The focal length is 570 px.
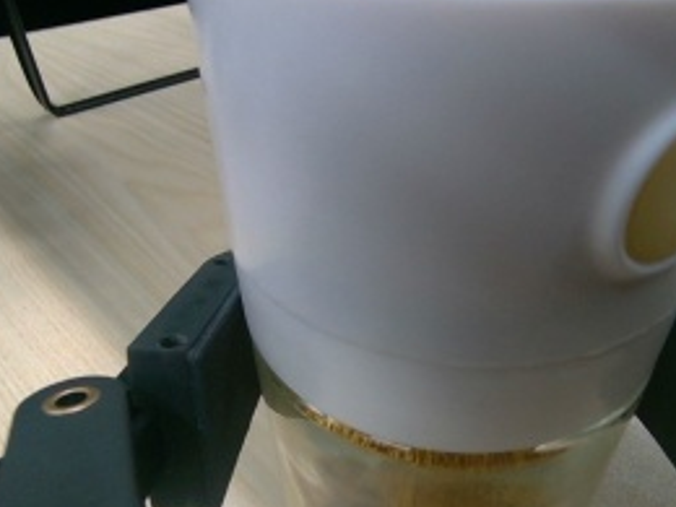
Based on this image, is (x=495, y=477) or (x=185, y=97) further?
(x=185, y=97)

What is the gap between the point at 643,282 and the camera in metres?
0.06

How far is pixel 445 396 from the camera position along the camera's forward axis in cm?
6.6

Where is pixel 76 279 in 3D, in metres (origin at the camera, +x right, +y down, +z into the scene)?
(-0.106, 0.010, 0.240)

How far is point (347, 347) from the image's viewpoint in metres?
0.07

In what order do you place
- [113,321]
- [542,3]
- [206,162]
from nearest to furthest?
1. [542,3]
2. [113,321]
3. [206,162]

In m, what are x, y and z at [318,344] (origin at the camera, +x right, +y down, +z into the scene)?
(-0.002, 0.011, 0.069)

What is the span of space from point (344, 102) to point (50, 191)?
28.9cm

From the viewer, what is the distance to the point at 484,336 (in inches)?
2.38

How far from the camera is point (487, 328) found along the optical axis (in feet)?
0.20

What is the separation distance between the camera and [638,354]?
70 mm

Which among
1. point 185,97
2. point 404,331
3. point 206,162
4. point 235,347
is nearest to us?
point 404,331

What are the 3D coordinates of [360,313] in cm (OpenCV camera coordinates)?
(0.3, 0.7, 6.3)

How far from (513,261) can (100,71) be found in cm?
45.3

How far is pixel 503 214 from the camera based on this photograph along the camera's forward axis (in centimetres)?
5.1

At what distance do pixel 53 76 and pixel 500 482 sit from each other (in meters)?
0.46

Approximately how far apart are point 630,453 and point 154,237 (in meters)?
0.21

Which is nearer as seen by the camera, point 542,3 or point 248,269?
point 542,3

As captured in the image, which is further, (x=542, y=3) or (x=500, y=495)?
(x=500, y=495)

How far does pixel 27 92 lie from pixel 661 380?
44.1 centimetres

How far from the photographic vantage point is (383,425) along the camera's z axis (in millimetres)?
71

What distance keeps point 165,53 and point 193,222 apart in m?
0.26

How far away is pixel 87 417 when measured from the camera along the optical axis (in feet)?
0.23
